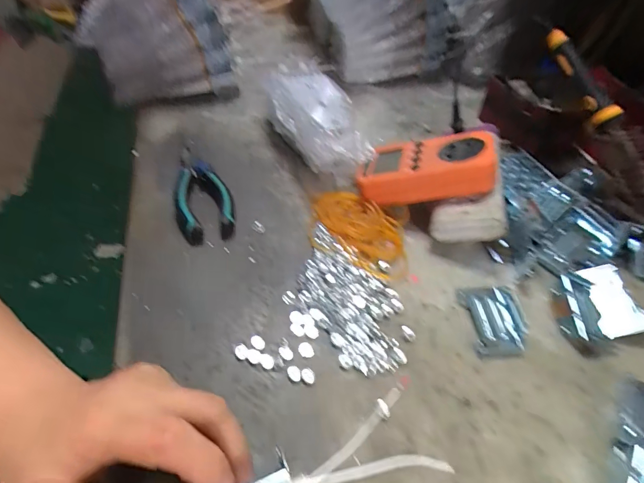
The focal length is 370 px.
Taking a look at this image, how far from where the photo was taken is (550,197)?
14.47 inches

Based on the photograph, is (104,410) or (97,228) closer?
(104,410)

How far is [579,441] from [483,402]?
0.214 ft

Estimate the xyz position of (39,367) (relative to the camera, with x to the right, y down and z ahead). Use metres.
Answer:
(-0.180, 0.080, 0.235)

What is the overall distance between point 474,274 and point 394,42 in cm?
37.5

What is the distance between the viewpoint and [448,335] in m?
0.30

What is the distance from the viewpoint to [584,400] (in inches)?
10.83

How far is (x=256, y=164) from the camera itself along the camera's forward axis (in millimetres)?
413

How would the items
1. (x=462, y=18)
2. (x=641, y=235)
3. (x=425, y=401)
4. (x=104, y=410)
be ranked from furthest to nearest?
(x=462, y=18), (x=641, y=235), (x=425, y=401), (x=104, y=410)

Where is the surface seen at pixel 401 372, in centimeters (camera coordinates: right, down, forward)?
(5.9, 9.7, 27.4)

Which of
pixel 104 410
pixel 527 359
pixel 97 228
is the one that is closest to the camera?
pixel 104 410

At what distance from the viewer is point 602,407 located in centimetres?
27.3

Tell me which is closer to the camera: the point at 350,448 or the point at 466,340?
the point at 350,448

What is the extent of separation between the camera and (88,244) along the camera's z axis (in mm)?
1274

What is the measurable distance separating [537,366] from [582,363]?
0.04 metres

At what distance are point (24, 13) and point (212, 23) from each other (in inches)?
84.63

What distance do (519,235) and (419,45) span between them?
13.91 inches

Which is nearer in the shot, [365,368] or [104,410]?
[104,410]

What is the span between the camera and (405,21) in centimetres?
52.4

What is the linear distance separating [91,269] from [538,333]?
1330 millimetres

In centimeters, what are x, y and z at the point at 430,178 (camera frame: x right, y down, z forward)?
(9.9, -5.8, 33.9)

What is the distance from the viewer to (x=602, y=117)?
0.36m

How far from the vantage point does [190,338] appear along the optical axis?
279 mm
